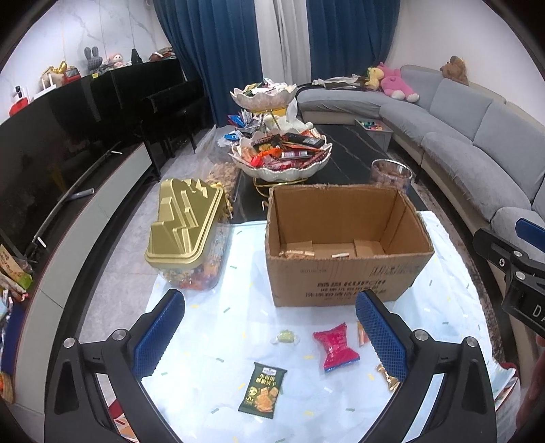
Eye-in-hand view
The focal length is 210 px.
From the lens, pixel 397,93 is about 149 cm away.
Measured in 3D, the distance from pixel 216,207 to pixel 383,260 is 32 cm.
Relative to the camera, pixel 383,260 sits at a depth of 23 cm.
For pixel 315,407 versus pixel 216,207, the deeper object is pixel 216,207.
